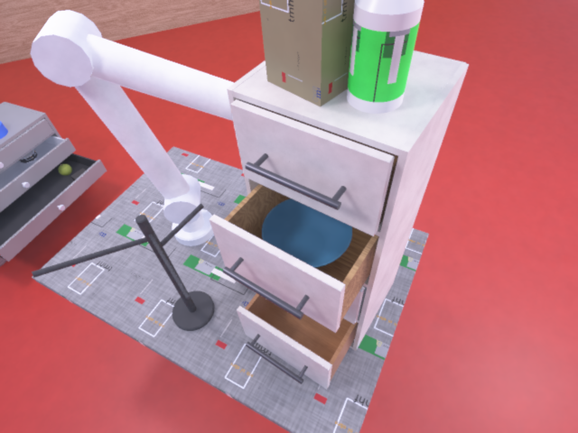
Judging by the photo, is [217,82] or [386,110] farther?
[217,82]

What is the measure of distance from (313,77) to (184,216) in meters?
0.645

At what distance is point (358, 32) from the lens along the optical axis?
374 mm

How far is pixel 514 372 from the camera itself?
4.492ft

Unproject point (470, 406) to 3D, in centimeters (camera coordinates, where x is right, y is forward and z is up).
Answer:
(65.3, 130.3, -68.5)

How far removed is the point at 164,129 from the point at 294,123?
224.5cm

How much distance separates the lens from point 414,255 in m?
0.996

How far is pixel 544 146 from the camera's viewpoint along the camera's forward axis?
2165 millimetres

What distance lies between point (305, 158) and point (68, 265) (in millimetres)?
438

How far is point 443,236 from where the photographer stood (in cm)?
178.2

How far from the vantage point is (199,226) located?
1.039m

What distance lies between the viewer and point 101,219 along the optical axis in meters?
1.138

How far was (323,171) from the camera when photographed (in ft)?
1.511

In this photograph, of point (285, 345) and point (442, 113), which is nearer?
point (442, 113)

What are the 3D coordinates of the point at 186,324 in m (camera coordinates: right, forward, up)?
(-0.251, 0.886, -0.265)

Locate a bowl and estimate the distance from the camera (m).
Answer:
(306, 233), 0.677 m

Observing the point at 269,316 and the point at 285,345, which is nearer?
the point at 285,345

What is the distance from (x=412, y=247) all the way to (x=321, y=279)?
0.625m
